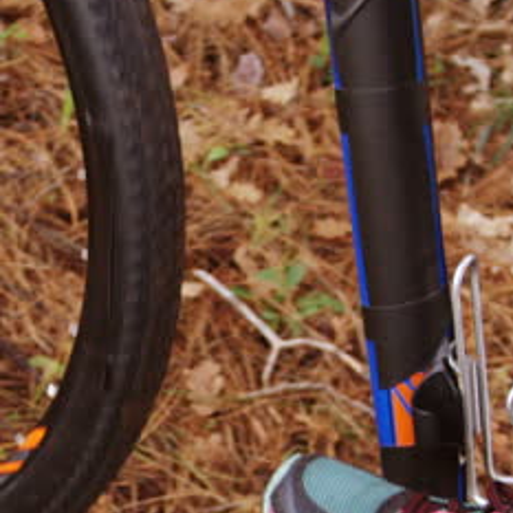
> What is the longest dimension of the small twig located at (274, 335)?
17.1 centimetres
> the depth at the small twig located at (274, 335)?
148.7 centimetres
